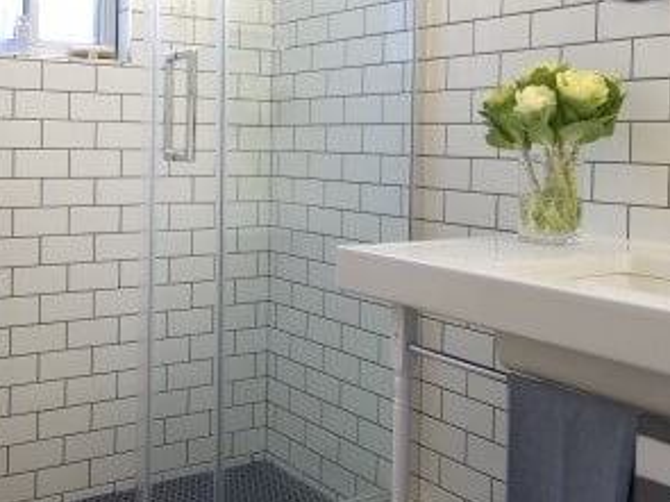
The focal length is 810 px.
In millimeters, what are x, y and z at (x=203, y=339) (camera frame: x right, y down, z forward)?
(-359, 233, 2185)

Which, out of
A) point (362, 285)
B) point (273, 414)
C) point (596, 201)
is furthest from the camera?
point (273, 414)

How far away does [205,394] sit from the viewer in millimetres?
2172

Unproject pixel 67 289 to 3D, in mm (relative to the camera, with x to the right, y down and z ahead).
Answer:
(-838, 121, 2468)

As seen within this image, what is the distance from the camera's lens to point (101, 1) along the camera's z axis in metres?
2.50

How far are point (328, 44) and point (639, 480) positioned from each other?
1.39 meters

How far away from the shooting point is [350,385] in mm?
2413

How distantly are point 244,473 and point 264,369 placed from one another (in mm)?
277

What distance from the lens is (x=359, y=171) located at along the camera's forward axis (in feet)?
7.63

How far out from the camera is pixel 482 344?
2176 millimetres

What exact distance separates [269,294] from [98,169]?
692mm

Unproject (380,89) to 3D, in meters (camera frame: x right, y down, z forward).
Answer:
(0.12, -0.46, 2.30)

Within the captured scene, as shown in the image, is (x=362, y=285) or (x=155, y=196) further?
(x=155, y=196)

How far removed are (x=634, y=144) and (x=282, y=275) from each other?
972 millimetres

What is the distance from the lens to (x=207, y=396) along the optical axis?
2174 mm

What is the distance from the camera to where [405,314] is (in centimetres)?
165

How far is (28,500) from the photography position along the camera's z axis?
2.48 metres

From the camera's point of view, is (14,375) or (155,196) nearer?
(155,196)

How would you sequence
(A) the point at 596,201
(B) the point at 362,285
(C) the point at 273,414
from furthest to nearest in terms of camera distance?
(C) the point at 273,414 > (A) the point at 596,201 > (B) the point at 362,285

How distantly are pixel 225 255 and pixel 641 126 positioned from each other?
1.04 meters

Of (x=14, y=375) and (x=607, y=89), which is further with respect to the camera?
(x=14, y=375)

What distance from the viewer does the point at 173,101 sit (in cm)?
207

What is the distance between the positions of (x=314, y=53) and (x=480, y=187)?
59 cm
